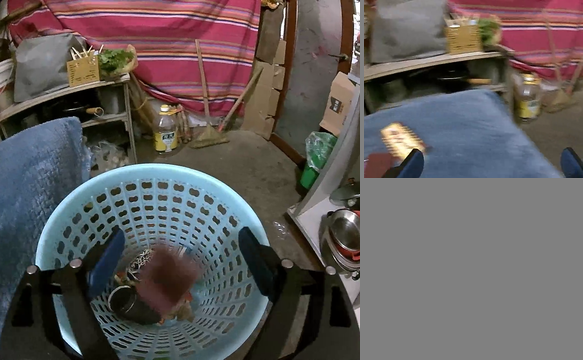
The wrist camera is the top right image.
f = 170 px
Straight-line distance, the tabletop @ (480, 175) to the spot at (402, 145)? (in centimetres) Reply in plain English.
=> As the crow flies, the tabletop @ (480, 175) to the spot at (402, 145) is 15.6 centimetres.
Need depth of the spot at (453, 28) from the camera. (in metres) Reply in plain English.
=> The range from the camera to the spot at (453, 28) is 0.750 metres.
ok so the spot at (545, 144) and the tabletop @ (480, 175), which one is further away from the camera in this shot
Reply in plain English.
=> Checking the spot at (545, 144) against the tabletop @ (480, 175), the farther from the camera turns out to be the spot at (545, 144).
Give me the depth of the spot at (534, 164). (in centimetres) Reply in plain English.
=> The spot at (534, 164) lies at roughly 23.5 centimetres from the camera.
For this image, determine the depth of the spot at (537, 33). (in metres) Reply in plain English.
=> In this image, the depth of the spot at (537, 33) is roughly 1.220 metres.
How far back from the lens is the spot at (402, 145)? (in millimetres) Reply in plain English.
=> Relative to the camera, the spot at (402, 145) sits at a depth of 287 millimetres.
